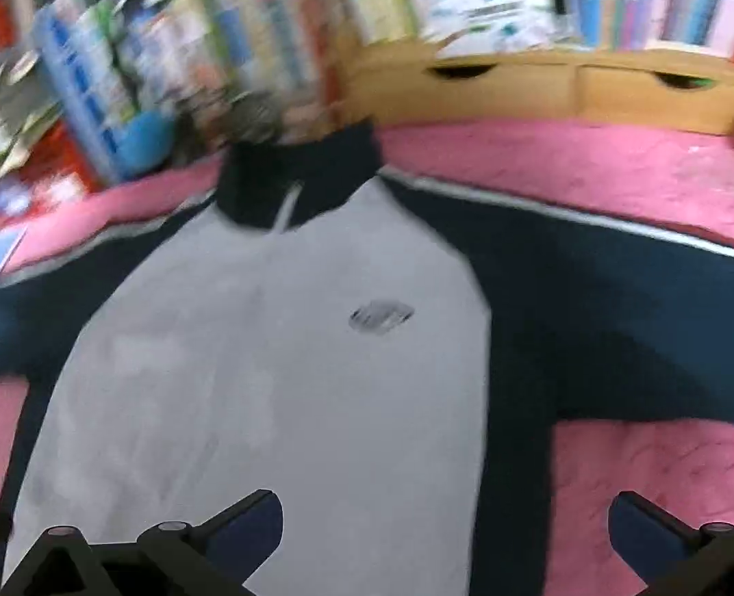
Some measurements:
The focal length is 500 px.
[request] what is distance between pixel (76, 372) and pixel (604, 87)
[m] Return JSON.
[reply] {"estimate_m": 0.578}
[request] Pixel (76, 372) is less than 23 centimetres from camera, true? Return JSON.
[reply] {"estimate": false}
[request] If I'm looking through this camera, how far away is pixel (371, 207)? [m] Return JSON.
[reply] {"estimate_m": 0.456}
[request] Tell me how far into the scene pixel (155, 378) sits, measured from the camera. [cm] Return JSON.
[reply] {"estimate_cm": 39.9}
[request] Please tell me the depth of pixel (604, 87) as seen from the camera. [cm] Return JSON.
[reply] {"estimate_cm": 45.9}
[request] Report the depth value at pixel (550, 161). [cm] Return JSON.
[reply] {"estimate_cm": 46.1}
